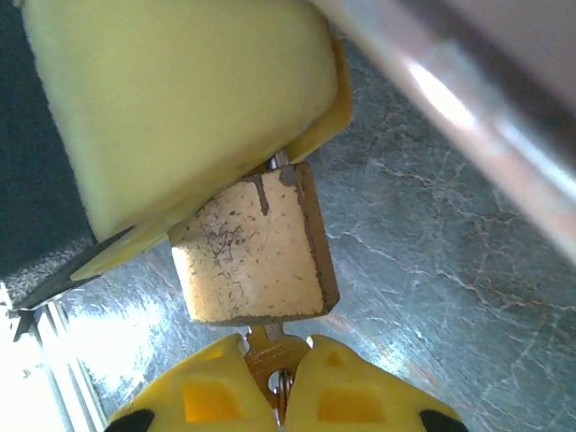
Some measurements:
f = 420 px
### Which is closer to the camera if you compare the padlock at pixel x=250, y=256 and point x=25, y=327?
The padlock at pixel x=250, y=256.

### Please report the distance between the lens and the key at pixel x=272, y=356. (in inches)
3.2 inches.

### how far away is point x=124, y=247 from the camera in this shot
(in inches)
2.8 inches.

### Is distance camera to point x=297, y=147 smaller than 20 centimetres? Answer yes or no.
Yes.

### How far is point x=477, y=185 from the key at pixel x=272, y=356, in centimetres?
7.5 centimetres.

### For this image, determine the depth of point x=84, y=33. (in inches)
2.0 inches.

